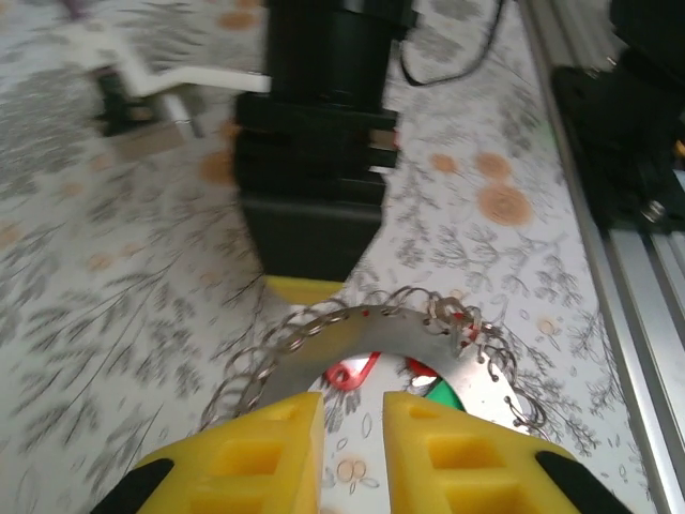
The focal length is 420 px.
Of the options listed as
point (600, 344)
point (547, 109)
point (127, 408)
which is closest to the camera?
point (127, 408)

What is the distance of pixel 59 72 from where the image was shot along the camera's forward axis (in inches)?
14.06

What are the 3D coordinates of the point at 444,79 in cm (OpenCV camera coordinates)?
(9.2, -16.7, 38.9)

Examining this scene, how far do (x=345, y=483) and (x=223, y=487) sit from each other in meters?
0.151

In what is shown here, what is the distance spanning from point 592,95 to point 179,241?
335mm

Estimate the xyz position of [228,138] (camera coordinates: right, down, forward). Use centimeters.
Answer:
(-9.1, -9.2, 32.1)

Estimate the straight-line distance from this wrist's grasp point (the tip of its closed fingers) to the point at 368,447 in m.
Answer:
0.120

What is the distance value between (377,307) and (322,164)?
0.105 m

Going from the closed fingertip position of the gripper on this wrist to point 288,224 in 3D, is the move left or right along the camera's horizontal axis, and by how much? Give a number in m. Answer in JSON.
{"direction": "left", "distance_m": 0.025}

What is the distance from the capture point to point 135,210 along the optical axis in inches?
10.81

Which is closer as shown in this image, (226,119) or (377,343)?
(377,343)

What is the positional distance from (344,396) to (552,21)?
1.595ft

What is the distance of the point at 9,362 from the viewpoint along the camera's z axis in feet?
0.695

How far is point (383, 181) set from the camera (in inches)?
6.55

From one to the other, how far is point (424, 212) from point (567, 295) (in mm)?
105

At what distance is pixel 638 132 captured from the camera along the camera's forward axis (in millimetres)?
306

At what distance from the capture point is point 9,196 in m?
0.274

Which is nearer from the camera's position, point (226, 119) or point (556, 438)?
point (556, 438)

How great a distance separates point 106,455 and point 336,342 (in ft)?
0.395

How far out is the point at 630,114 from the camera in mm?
302

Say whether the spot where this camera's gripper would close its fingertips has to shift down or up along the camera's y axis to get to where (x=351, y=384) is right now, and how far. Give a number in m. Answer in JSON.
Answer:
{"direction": "down", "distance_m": 0.031}

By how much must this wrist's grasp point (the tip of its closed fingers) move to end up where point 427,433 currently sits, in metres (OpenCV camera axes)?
(0.012, -0.004, -0.023)

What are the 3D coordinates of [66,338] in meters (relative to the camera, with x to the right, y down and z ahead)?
(-0.149, 0.043, 0.221)

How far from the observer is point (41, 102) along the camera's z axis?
0.332 metres

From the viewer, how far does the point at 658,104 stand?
0.288 m

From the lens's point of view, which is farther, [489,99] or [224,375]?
[489,99]

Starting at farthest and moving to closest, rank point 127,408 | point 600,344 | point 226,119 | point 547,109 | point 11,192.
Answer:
point 547,109
point 226,119
point 11,192
point 600,344
point 127,408
